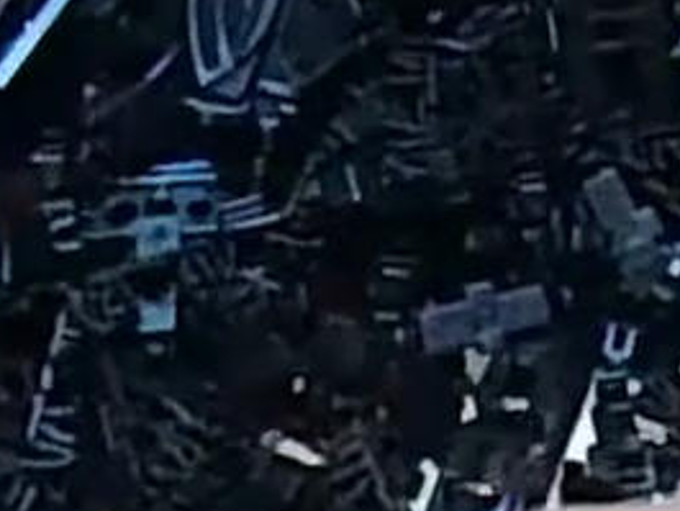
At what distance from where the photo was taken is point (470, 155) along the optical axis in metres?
0.351

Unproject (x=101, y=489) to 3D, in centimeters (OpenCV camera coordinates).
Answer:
(-4.4, 4.4, 34.1)

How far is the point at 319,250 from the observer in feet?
1.157

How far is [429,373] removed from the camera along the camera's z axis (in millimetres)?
345

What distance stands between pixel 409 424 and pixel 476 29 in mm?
82

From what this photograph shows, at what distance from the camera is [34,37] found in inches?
13.76

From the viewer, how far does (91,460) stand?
34.4cm

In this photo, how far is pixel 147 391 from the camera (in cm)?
34.4

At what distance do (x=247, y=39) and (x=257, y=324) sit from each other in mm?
57

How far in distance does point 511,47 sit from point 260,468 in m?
0.098

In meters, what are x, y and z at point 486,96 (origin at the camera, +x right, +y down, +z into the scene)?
(0.030, -0.032, 0.353)

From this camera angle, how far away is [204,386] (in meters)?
0.343

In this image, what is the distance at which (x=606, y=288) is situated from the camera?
0.346 m

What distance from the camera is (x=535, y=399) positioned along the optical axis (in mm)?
349

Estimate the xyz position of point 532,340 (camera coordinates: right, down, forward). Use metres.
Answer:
(0.039, 0.017, 0.350)

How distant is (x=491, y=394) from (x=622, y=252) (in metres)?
0.038
